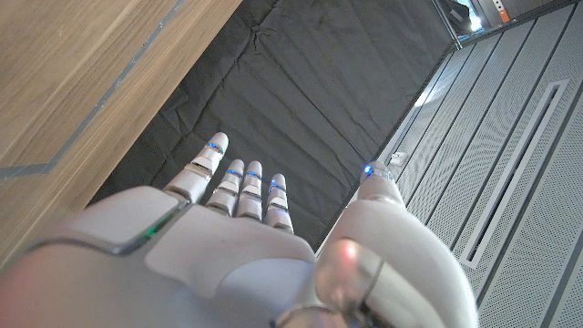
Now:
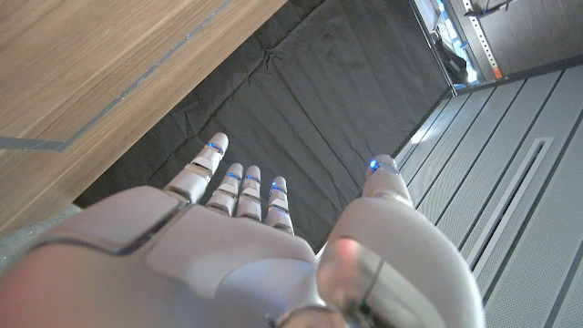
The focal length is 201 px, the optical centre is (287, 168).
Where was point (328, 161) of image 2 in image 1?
[330, 139]
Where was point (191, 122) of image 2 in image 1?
[184, 119]
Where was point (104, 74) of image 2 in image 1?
[72, 83]
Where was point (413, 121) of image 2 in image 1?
[416, 83]
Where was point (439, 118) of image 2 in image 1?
[443, 75]
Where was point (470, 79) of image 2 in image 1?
[474, 27]
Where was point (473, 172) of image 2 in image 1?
[482, 128]
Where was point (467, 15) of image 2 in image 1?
out of view
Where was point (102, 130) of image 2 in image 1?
[88, 143]
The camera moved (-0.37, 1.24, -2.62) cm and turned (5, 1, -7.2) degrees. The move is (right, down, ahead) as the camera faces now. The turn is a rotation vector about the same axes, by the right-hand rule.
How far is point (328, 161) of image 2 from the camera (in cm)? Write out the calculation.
Match in image 1: (330, 139)
Lens distortion: small
Without the rotation = (330, 139) rotated by (-5, -1, 7.2) degrees = (328, 162)
Parallax in y = 162 - 161 = 1 px, too small to triangulate
Depth ≈ 96.5 cm
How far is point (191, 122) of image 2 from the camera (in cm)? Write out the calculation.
Match in image 1: (184, 119)
Lens distortion: small
Without the rotation = (184, 119) rotated by (-5, -1, 7.2) degrees = (187, 124)
Parallax in x = 187 - 191 = -4 px, too small to triangulate
Depth ≈ 70.4 cm
